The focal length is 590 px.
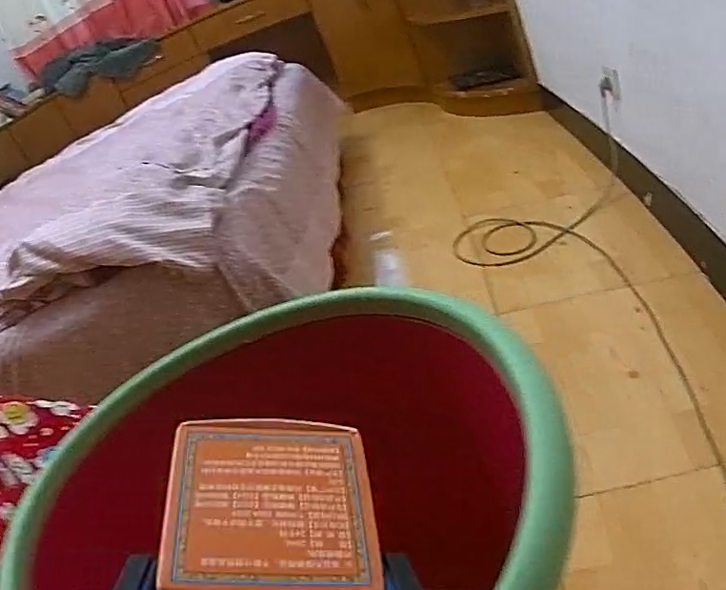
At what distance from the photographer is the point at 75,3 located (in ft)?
9.580

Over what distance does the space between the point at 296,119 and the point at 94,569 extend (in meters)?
1.441

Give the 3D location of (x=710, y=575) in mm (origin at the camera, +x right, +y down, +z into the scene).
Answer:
(481, 330, 614)

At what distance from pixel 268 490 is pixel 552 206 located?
1.573m

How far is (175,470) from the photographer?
117mm

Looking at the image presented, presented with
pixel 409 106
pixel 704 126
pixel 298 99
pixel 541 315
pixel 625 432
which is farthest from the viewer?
pixel 409 106

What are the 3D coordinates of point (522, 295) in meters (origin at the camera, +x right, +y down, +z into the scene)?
(0.351, -0.010, 1.262)

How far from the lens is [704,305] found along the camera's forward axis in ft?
3.447

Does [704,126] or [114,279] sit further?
[704,126]

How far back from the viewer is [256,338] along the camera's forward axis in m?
0.311

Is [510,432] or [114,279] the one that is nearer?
[510,432]

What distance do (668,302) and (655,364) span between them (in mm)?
193

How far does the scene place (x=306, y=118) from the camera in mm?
1684

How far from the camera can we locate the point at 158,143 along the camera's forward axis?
1160mm

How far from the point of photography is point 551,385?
19.7 cm

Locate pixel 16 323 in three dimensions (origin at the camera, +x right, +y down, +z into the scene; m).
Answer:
(-0.567, 0.026, 0.849)

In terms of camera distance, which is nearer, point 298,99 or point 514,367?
point 514,367

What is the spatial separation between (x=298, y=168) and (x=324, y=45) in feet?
5.915

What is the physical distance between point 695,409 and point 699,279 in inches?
15.16

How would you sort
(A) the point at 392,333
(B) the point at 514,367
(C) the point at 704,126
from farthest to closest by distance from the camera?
(C) the point at 704,126, (A) the point at 392,333, (B) the point at 514,367

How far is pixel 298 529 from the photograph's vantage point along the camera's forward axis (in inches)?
4.27

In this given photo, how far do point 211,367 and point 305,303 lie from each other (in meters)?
0.063

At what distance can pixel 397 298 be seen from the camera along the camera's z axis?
0.893 feet
